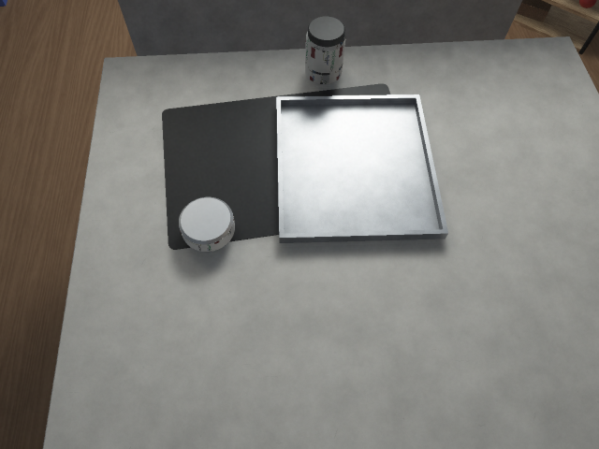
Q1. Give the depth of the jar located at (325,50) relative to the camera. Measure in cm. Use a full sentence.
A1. In this image, the depth of the jar located at (325,50) is roughly 87.5 cm.

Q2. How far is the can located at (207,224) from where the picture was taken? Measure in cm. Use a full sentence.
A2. Measured from the camera, the can located at (207,224) is 75.6 cm away.

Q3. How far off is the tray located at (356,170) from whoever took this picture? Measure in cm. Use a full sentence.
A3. The tray located at (356,170) lies at roughly 84.8 cm from the camera.

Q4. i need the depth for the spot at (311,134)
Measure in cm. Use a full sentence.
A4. The distance between the lens and the spot at (311,134) is 88.6 cm.

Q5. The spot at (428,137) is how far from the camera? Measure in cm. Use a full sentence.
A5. Relative to the camera, the spot at (428,137) sits at a depth of 86.6 cm.

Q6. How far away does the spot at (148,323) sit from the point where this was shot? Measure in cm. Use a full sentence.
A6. The scene depth at the spot at (148,323) is 71.6 cm.

